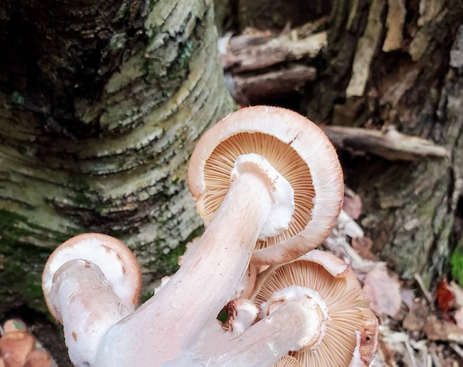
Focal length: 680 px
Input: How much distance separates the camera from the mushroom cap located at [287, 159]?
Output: 12.1 in
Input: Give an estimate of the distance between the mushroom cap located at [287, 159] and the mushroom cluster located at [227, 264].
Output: 2.2 in
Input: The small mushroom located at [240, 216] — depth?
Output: 11.9 in
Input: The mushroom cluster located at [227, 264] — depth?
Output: 11.6 in
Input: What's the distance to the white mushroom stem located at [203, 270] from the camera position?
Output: 11.5 in
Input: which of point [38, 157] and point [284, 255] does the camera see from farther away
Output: point [38, 157]
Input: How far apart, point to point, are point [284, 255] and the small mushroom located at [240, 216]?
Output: 1.1 in
